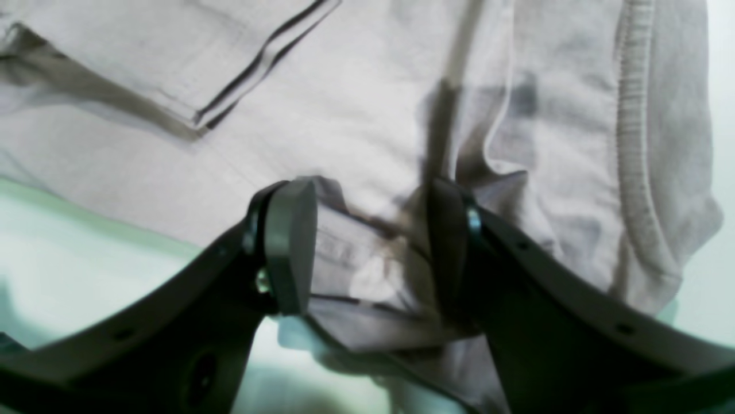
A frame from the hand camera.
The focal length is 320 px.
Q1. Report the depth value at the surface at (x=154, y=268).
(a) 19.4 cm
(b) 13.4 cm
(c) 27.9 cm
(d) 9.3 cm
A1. b

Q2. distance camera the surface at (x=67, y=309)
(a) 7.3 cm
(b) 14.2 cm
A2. b

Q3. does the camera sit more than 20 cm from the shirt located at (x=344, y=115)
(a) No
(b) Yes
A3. a

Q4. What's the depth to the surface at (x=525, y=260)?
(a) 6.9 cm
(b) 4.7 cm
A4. a

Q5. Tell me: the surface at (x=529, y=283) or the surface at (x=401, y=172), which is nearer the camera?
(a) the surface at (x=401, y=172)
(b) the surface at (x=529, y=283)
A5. b

